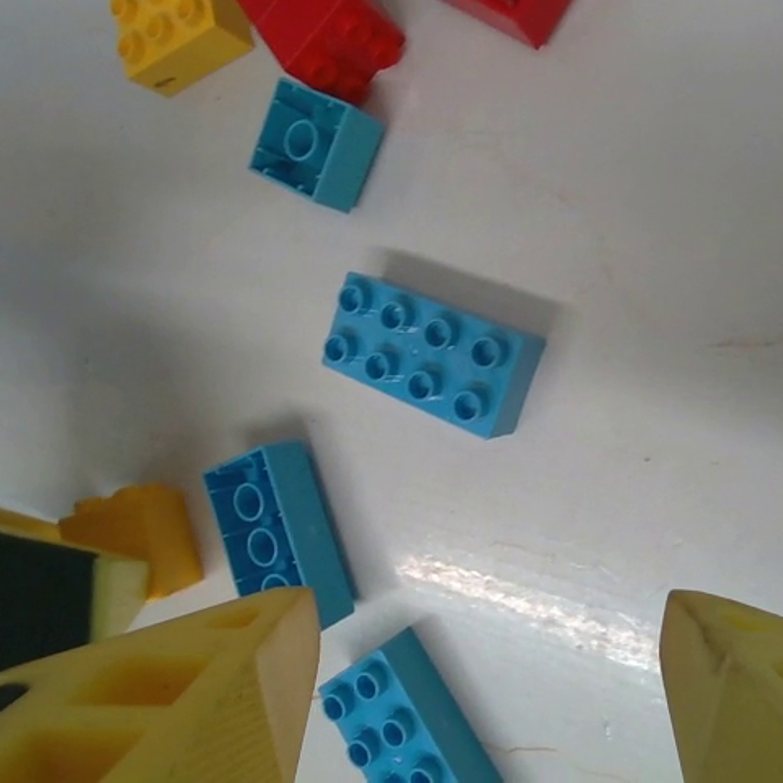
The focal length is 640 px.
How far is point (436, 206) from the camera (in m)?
0.209
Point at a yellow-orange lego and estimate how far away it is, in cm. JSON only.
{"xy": [175, 41], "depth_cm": 23.0}
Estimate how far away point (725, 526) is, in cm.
17.4
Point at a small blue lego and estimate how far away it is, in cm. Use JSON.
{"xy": [318, 142], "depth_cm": 20.2}
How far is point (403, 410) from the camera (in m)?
0.216
